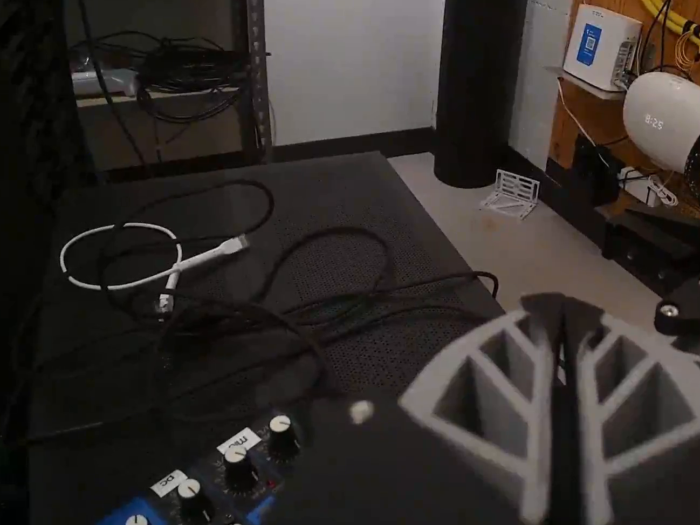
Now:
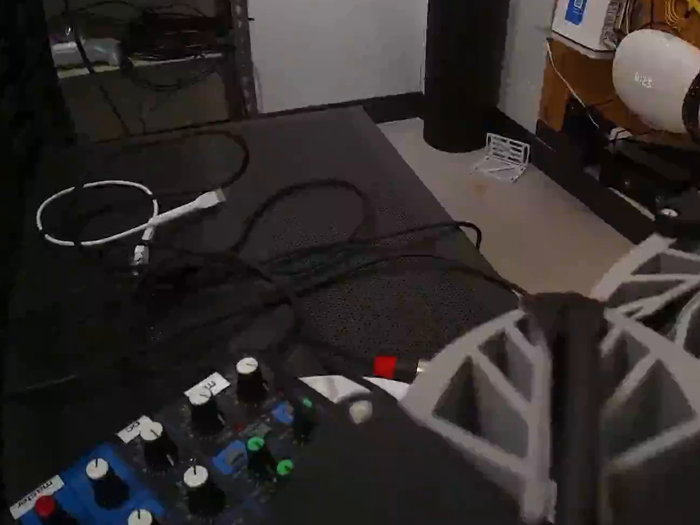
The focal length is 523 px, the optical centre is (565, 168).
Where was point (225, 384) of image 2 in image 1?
[257, 440]
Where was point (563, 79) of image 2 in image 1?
[573, 117]
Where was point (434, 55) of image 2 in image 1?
[447, 92]
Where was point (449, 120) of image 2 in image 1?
[462, 159]
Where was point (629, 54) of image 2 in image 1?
[639, 96]
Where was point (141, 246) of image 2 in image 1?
[166, 294]
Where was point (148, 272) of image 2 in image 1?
[173, 320]
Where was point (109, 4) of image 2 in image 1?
[128, 35]
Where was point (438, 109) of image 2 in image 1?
[450, 147]
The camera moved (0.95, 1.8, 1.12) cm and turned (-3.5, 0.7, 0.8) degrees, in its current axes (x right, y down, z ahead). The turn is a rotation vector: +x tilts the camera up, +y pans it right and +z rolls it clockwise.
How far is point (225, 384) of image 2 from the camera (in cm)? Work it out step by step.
In image 1: (257, 440)
Lens distortion: too large to triangulate
Depth by eye ≈ 22.6 cm
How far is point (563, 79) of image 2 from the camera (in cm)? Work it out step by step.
In image 1: (573, 117)
Lens distortion: small
With the camera's turn undone = (573, 117) rotated by (3.5, -0.7, -0.8) degrees = (566, 84)
Parallax in y = 84 − 79 = 5 px, too small to triangulate
Depth by eye ≈ 159.8 cm
